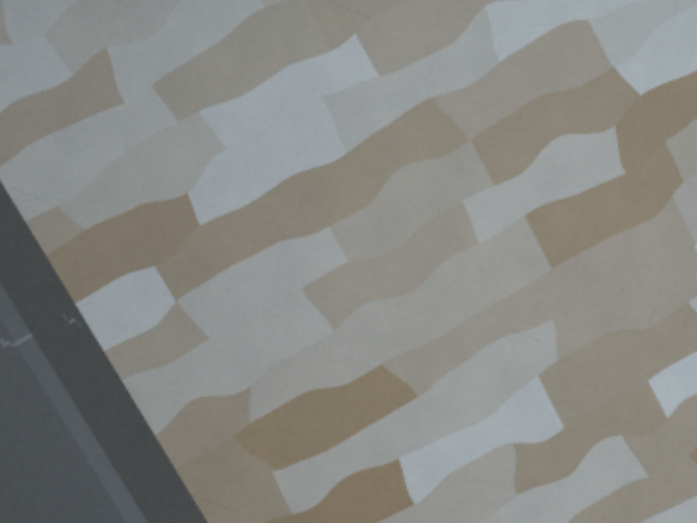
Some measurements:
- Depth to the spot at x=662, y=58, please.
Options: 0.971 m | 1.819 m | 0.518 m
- 0.971 m
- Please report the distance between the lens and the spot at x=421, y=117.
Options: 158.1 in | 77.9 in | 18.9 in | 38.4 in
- 38.4 in
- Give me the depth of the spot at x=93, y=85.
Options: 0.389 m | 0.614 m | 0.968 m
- 0.968 m
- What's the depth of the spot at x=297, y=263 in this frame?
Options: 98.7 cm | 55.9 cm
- 98.7 cm
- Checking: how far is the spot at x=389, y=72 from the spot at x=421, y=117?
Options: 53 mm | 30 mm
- 53 mm
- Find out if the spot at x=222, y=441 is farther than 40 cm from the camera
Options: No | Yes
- Yes
